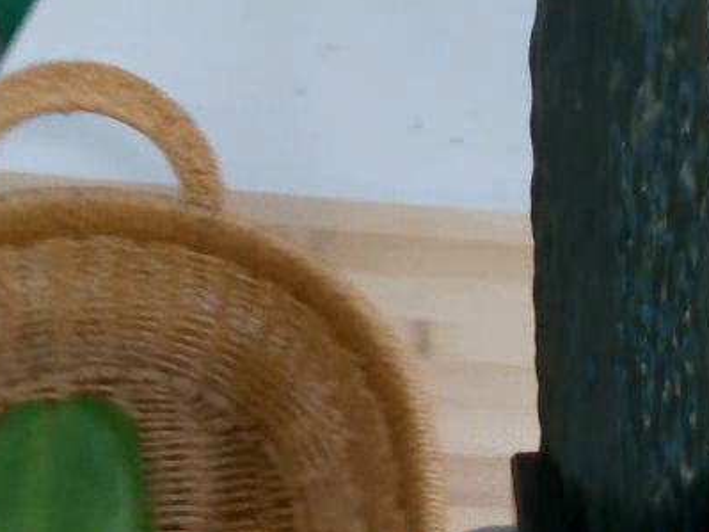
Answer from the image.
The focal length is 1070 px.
**Question:** Depth-wise, the basket @ column 276, row 347 or the pepper @ column 52, row 523: which comes first? Tell me briefly.
**Answer:** The pepper is closer.

**Question:** Any idea how far the cucumber @ column 626, row 255 is from the spot at column 18, row 347, in centimetres? Tell me briefly.
**Answer:** Roughly 35.8 centimetres in a straight line.

**Question:** Please tell me the depth of the spot at column 139, row 360 as seen from the camera. (in centimetres) Tell me briefly.
**Answer:** Close to 47.4 centimetres.

**Question:** Which one is closer up, the cucumber @ column 626, row 255 or the spot at column 125, row 282? Tell me briefly.
**Answer:** Pretty sure it's the cucumber @ column 626, row 255.

**Question:** Is the spot at column 31, row 184 more than 120 centimetres from where the picture was taken? Reply YES or NO.
**Answer:** NO

**Question:** camera distance: the spot at column 645, row 298 less than the spot at column 18, row 347? Reply YES or NO.
**Answer:** YES

**Question:** how far is it the pepper @ column 52, row 523 to the spot at column 125, row 282
(in centimetres) Tell me briefly.
**Answer:** Roughly 12.6 centimetres in a straight line.

